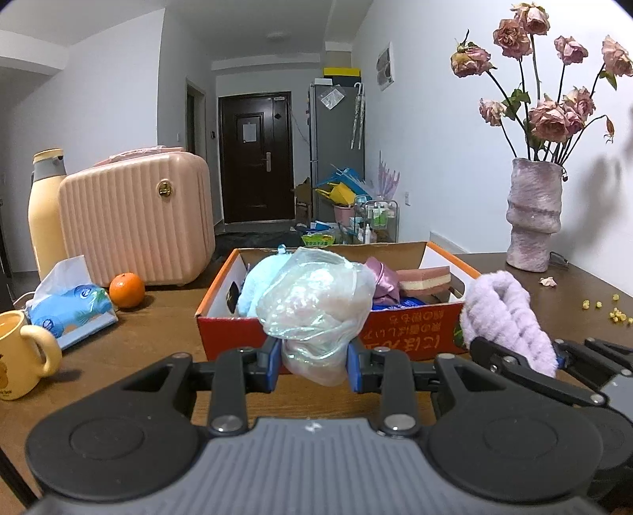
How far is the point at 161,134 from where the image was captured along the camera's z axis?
7.701 ft

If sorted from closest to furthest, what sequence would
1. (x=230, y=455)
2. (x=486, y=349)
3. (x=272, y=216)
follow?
(x=230, y=455) < (x=486, y=349) < (x=272, y=216)

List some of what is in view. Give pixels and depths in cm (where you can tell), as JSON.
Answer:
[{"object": "cream bottle", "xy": [45, 213]}, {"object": "pink ribbed suitcase", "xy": [138, 222], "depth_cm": 44.2}, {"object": "tissue pack", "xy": [67, 305], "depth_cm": 30.6}, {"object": "red cardboard box", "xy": [412, 336], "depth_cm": 28.3}, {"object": "yellow mug", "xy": [19, 357]}, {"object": "crumpled clear plastic bag", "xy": [317, 305]}]

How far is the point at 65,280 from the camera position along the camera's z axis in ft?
1.059

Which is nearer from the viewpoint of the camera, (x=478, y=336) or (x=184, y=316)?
(x=478, y=336)

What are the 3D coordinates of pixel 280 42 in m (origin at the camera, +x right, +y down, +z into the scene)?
(-0.478, -3.086, 3.249)

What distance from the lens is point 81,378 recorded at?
24.8 cm

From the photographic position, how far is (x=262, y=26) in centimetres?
270.8

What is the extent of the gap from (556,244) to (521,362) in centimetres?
78.1

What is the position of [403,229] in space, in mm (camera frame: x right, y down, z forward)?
(618, -245, 1984)

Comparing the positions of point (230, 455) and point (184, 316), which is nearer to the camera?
point (230, 455)

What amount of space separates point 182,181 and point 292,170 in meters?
4.469

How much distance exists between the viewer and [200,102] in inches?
139.21

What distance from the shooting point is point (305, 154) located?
15.092ft

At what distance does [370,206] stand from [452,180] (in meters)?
0.779

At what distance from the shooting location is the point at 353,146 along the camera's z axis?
9.554 feet

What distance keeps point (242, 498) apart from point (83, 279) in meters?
0.463

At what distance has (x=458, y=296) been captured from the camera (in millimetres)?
381
